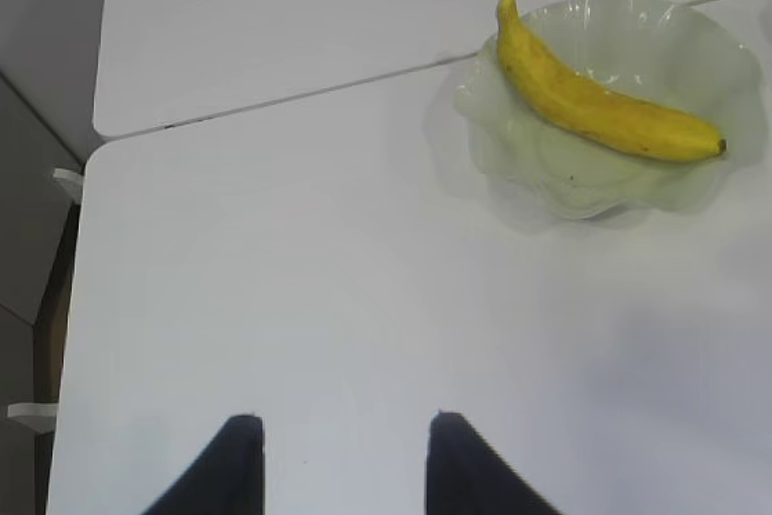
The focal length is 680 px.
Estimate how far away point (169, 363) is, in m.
0.548
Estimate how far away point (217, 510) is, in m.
0.086
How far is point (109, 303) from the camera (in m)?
0.591
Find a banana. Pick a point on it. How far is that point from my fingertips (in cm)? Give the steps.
Where the fingertips would meet: at (343, 462), depth ≈ 12.0 cm
Banana: at (631, 126), depth ≈ 51.9 cm
Forward = object depth - fingertip depth = 51.9 - 12.0 = 39.9 cm
Right of the fingertips ≈ 22.6 cm
Down from the fingertips ≈ -15.1 cm
Distance = sqrt(forward^2 + right^2 + down^2) = sqrt(39.9^2 + 22.6^2 + (-15.1)^2) = 48.3 cm
